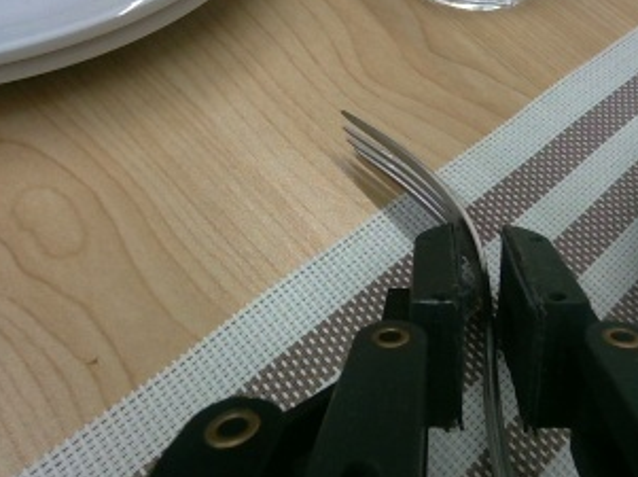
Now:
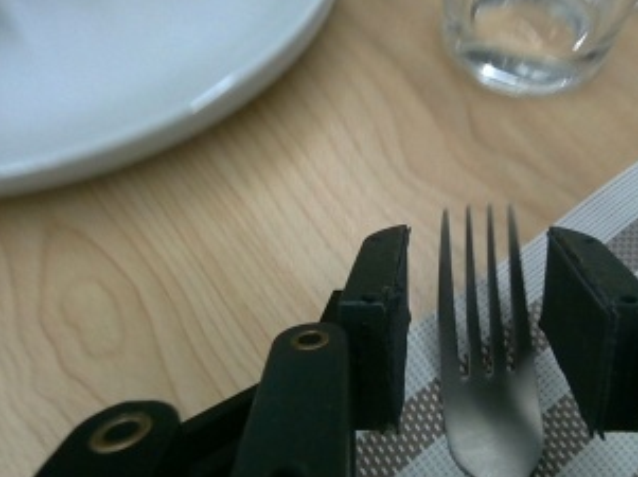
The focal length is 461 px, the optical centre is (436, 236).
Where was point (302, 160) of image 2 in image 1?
[259, 72]
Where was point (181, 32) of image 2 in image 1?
out of view
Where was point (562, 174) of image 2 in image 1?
[515, 77]
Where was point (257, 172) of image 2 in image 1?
[214, 85]
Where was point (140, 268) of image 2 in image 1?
[97, 174]
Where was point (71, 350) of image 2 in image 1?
[28, 252]
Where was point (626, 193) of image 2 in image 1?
[575, 91]
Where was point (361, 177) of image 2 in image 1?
[320, 84]
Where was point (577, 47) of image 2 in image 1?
out of view
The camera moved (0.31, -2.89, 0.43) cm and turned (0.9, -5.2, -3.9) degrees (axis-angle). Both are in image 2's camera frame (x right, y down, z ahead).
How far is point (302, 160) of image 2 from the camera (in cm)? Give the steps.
Same point in image 1: (259, 72)
Lens distortion: small
With the camera's turn undone = (259, 72) rotated by (-0.9, 5.2, 3.9) degrees = (317, 75)
Parallax in y = 75 − 160 = -85 px
Pixels from centre = 75 − 236 = -161 px
Depth = (focal length × move down − pixels from centre × move ahead) ÷ parallax = (461 × (-2.89) − (-161) × 0.43) ÷ (-85) = (-1332.29 − (-69.23)) ÷ (-85) = -1263.06 ÷ (-85) = 14.9 cm
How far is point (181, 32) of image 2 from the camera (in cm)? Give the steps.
Same point in image 1: out of view, so can't triangulate
Depth by eye ≈ 15.9 cm
